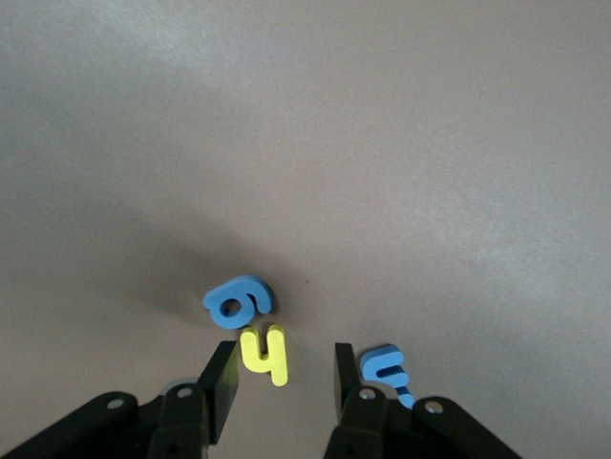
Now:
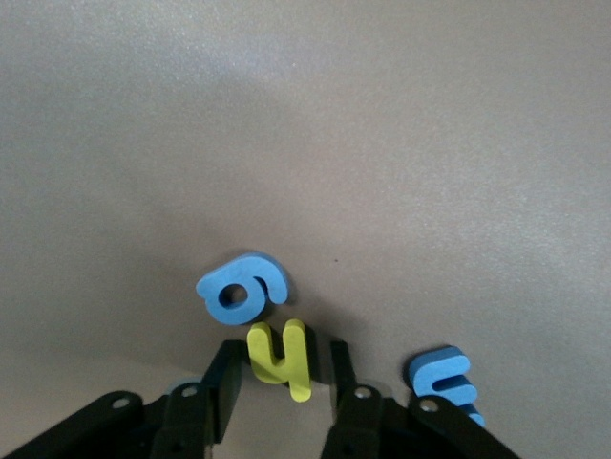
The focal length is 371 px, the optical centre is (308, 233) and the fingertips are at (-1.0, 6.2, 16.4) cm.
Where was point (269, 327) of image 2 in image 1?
[257, 330]
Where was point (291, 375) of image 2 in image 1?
[272, 366]
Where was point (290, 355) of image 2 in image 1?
[272, 351]
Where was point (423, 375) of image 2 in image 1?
[369, 366]
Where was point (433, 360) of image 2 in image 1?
[377, 355]
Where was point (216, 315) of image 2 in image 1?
[217, 321]
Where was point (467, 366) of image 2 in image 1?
[401, 359]
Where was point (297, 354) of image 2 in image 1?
[277, 350]
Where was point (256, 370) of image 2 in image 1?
[246, 362]
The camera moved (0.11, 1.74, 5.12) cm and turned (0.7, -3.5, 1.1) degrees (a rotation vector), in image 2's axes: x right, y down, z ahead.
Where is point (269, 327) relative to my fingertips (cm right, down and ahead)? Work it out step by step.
Match in image 1: (257, 330)
Lens distortion: small, but the parallax is too slight for a reliable depth
Estimated depth ≈ 15.3 cm
Right of the camera = (x − centre x) × depth / focal length = (269 − 308) × 15.3 / 371 = -1.6 cm
Down from the camera = (y − centre y) × depth / focal length = (327 − 233) × 15.3 / 371 = 3.9 cm
From the fingertips = (right, down, depth) − fingertips = (-1.6, 3.9, 15.3) − (-1.0, 6.2, 16.4) = (-0.6, -2.3, -1.1) cm
If I closed now, would that point be between the fingertips? no
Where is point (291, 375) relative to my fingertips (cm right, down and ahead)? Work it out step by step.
Match in image 1: (272, 366)
Lens distortion: small
Corrected for the turn = (272, 366) rotated by (-0.7, 3.5, -1.1) degrees = (297, 371)
Disparity in x = 297 − 291 = 6 px, too small to triangulate
Estimated depth ≈ 14.8 cm
Right of the camera = (x − centre x) × depth / focal length = (291 − 308) × 14.8 / 371 = -0.7 cm
Down from the camera = (y − centre y) × depth / focal length = (375 − 233) × 14.8 / 371 = 5.7 cm
From the fingertips = (right, down, depth) − fingertips = (-0.7, 5.7, 14.8) − (-1.0, 6.2, 16.4) = (0.3, -0.5, -1.6) cm
If I closed now, would that point be between the fingertips? yes
